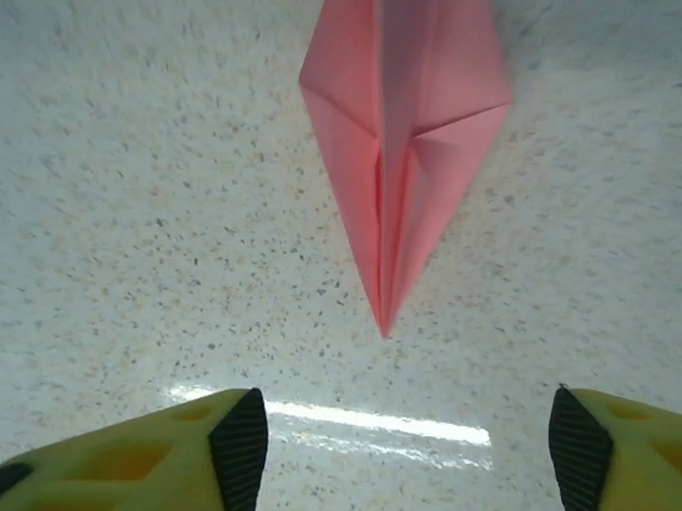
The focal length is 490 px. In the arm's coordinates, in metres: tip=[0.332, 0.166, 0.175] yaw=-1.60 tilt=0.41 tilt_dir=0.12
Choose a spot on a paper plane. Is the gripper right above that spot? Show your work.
Paper plane: pixel (405, 115)
Where the gripper would land: (427, 280)
Offset right in the picture ~ -0.009 m
Offset up in the picture ~ 0.084 m
Picture right, in the arm's axes = (cos(yaw), sin(yaw)) = (cos(-1.60), sin(-1.60)) = (-0.029, -1.000)
Picture up, in the arm's axes = (-sin(yaw), cos(yaw)) = (1.000, -0.029)
Move = offset right * picture right + offset up * picture up = -0.009 * (-0.029, -1.000) + 0.084 * (1.000, -0.029) = (0.084, 0.007) m
New position = tip + move = (0.332, 0.166) + (0.084, 0.007) = (0.416, 0.173) m
Length of the move = sqrt(0.084**2 + 0.007**2) = 0.084 m
Lined up (within 0.02 m)? 0.084 >= 0.02, so no
